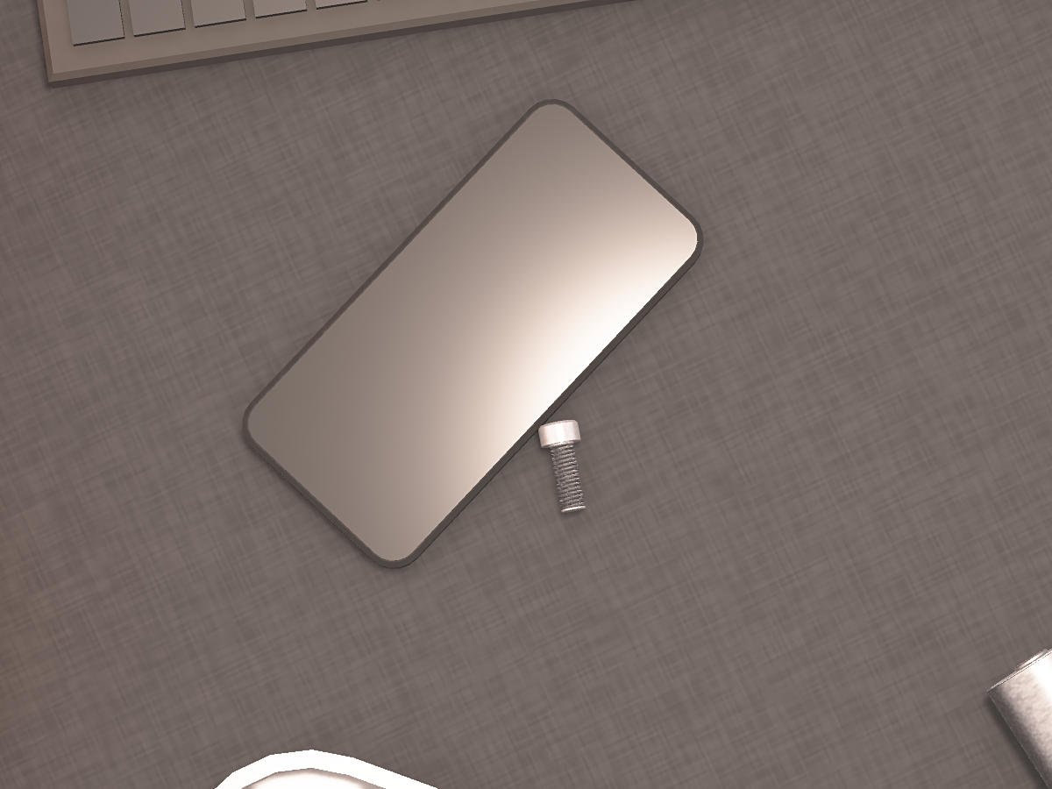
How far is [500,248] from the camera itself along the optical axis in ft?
3.93

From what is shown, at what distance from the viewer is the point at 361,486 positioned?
118.9 centimetres

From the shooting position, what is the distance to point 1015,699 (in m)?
1.16

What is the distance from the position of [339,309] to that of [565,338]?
7.1cm

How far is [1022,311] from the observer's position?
1203 mm

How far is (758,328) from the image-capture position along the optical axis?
3.947 ft

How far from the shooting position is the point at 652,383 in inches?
47.28

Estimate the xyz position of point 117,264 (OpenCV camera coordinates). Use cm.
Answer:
(-12.7, -4.1, 120.6)

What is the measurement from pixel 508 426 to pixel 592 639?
0.07 metres

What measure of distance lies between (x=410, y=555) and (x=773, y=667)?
0.12 metres

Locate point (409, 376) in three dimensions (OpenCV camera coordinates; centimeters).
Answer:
(-3.6, -0.6, 119.3)

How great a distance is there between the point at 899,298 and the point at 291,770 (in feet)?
0.78

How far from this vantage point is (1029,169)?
1209 mm

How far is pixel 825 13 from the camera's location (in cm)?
121.5
